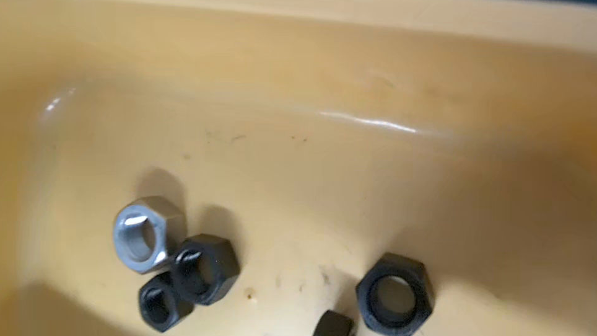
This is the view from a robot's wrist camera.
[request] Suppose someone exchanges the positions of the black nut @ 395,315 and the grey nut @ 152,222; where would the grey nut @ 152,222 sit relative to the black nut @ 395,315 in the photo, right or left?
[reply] right
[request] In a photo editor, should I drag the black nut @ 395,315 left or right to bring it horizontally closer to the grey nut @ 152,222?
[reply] left
